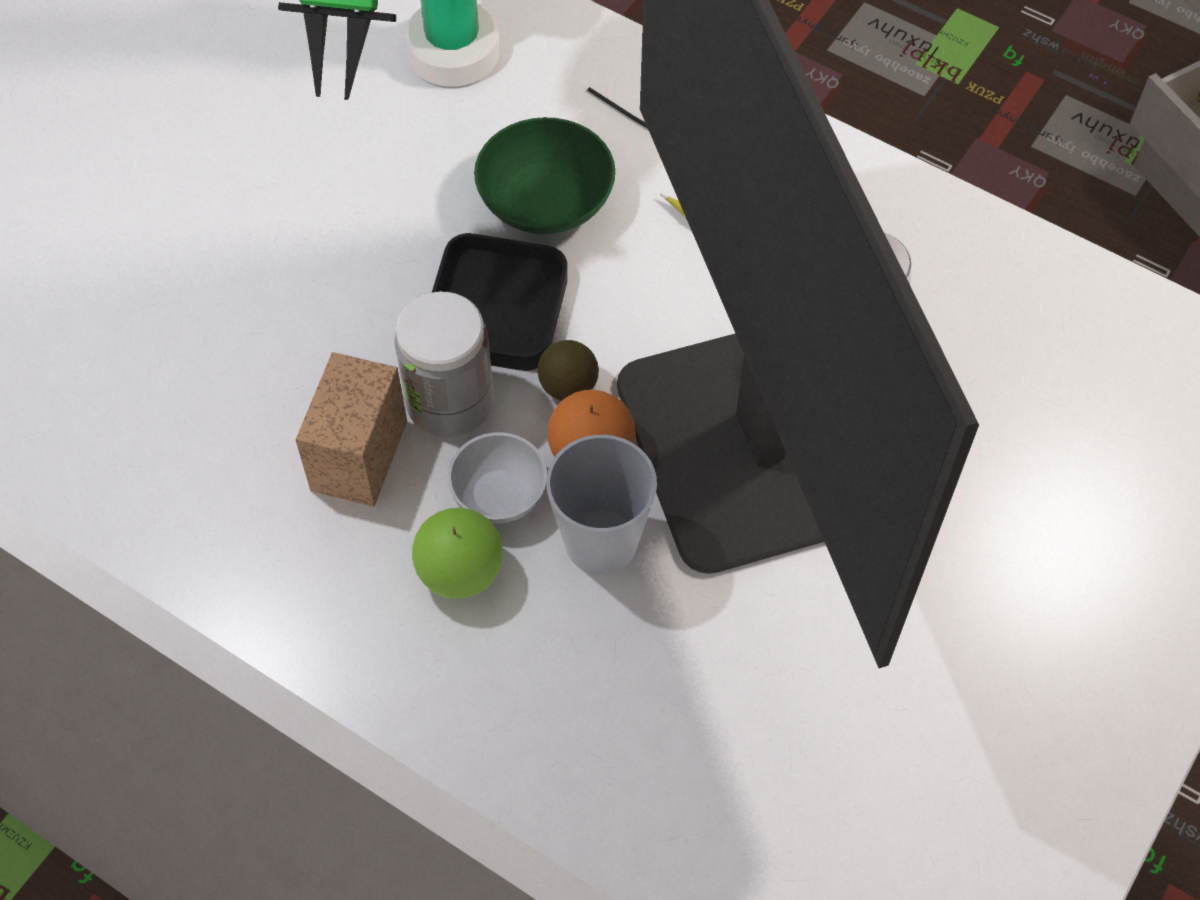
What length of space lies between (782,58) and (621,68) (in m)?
0.65

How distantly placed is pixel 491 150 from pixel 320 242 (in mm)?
184

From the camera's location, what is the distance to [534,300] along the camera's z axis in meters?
1.60

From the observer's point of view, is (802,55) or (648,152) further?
(802,55)

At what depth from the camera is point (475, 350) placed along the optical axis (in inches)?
56.54

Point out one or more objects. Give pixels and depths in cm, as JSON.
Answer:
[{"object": "ball", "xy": [567, 369], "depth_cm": 150.2}, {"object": "bowl", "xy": [498, 476], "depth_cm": 150.2}]

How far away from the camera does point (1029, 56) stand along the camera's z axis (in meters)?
2.78

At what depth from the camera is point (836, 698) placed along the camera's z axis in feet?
4.61

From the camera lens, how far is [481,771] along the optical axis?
54.05 inches

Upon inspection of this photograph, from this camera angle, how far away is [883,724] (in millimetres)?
1394

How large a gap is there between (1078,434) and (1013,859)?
395mm

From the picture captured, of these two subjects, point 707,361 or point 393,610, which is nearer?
point 393,610

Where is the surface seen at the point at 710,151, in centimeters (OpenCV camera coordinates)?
(8.5, -23.1, 133.8)

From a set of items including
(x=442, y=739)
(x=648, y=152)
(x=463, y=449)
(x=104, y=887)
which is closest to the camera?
(x=442, y=739)

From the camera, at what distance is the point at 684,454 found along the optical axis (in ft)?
4.94

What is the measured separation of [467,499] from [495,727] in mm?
205

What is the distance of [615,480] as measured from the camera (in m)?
1.45

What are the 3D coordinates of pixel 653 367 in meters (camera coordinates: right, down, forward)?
(0.048, -0.074, 1.552)
